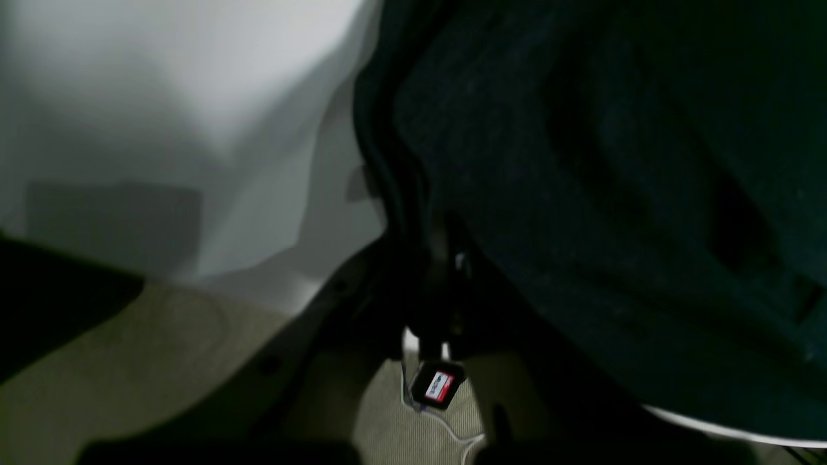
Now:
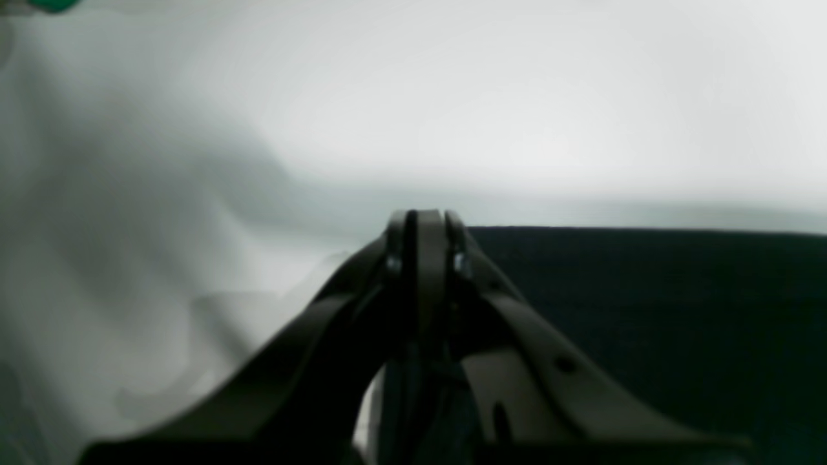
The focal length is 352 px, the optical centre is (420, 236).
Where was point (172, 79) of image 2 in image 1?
out of view
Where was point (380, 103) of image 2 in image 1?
out of view
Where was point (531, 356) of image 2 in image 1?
on the gripper
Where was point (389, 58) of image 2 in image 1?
out of view
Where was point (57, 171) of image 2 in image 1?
out of view
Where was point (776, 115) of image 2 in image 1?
out of view
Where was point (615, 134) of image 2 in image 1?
out of view
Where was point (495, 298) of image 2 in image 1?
on the gripper
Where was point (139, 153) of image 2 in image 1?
out of view
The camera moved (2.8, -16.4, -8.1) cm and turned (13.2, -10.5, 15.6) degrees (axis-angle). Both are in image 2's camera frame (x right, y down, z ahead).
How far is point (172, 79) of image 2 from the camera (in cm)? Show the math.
Same point in image 1: out of view, so can't triangulate
Estimated depth: about 22.1 cm
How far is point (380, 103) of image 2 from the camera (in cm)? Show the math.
Same point in image 1: out of view, so can't triangulate
Estimated depth: about 21.3 cm
